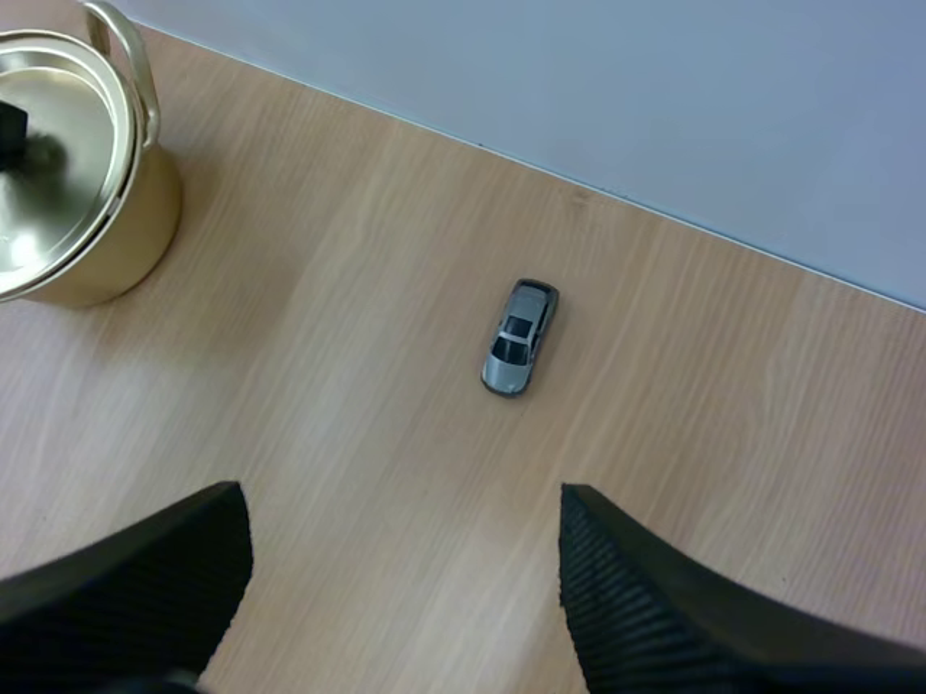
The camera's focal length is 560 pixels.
<question>If the car and the lid were both pushed leftward across the camera's view, which of the car or the lid would be in the lead?</question>
<answer>the lid</answer>
<question>If the car started tipping sideways toward the lid, which side of the car, left or right as the camera sees it, would need a brace?</question>
<answer>left</answer>
<question>If you stood in front of the camera facing into its lens, which hand would be on the side of the pot near 88,177: right or left?</question>
<answer>right</answer>
